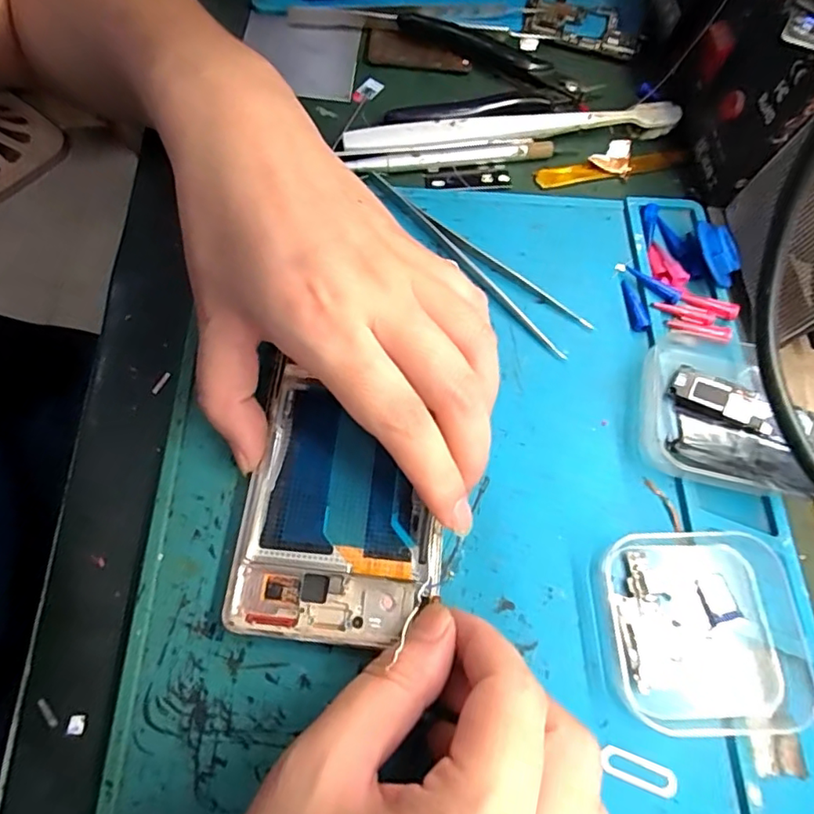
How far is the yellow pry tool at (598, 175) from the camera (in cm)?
29.7
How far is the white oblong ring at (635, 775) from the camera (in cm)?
18.4
